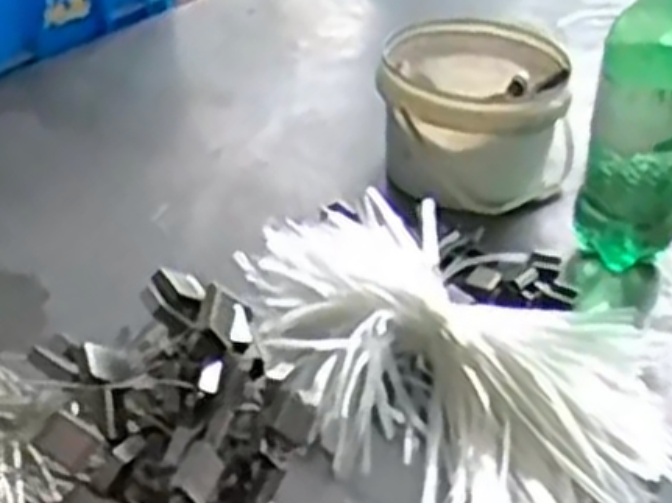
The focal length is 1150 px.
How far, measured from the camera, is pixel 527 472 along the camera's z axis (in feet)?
2.871

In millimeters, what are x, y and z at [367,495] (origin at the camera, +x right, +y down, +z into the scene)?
(24, 189, 888)

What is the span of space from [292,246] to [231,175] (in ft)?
1.409

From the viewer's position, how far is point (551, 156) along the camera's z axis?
1330 millimetres

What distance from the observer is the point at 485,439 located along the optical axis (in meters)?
0.908

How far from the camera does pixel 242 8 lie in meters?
1.845

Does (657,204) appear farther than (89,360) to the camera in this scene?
Yes

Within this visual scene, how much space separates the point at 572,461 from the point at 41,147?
0.765m

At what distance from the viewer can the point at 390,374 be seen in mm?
949

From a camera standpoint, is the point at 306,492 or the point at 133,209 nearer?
the point at 306,492

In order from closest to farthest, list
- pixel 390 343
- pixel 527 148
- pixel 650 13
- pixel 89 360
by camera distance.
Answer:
1. pixel 89 360
2. pixel 390 343
3. pixel 650 13
4. pixel 527 148

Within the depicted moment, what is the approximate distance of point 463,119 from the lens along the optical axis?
4.041 feet

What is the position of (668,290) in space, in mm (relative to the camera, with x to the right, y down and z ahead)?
(342, 40, 1161)

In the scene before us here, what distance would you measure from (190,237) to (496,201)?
0.349 m

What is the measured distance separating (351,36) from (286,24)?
138mm

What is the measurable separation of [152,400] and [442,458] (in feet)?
0.907

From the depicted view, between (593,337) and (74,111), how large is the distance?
721mm

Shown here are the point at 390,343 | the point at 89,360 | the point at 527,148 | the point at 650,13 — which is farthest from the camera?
the point at 527,148

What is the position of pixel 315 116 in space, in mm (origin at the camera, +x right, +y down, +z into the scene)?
(-26, -174, 1481)

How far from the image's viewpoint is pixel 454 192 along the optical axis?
1236 millimetres

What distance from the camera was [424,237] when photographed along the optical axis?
3.556ft

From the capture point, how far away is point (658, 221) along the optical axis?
3.902ft

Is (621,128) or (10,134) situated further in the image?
(10,134)
